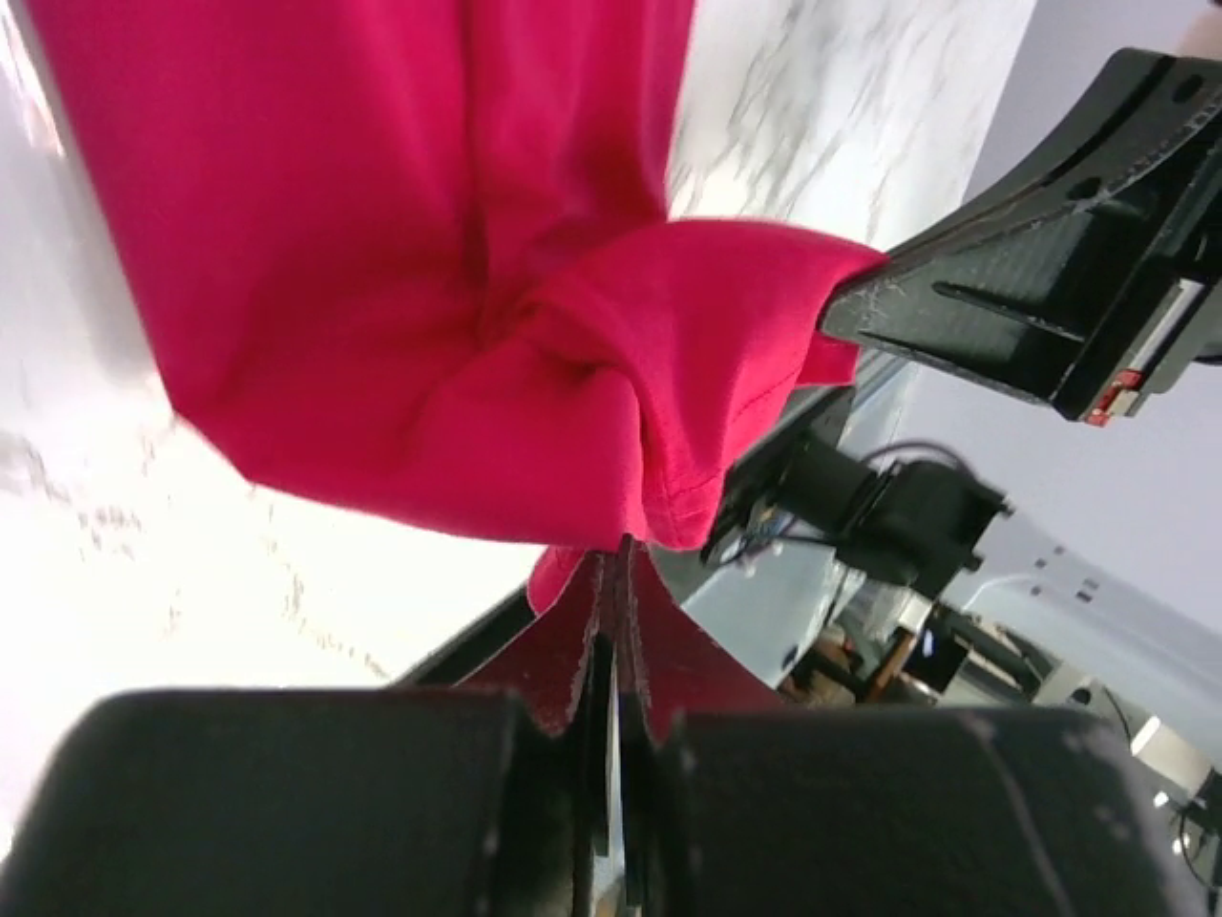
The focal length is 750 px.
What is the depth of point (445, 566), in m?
0.302
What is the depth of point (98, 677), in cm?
20.1
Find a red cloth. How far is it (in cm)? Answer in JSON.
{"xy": [426, 304], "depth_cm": 20.9}
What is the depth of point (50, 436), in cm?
16.2
